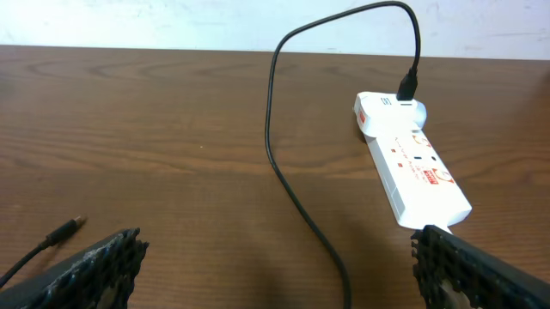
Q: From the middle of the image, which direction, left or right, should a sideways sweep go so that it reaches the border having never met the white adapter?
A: left
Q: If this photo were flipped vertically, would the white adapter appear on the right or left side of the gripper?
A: right
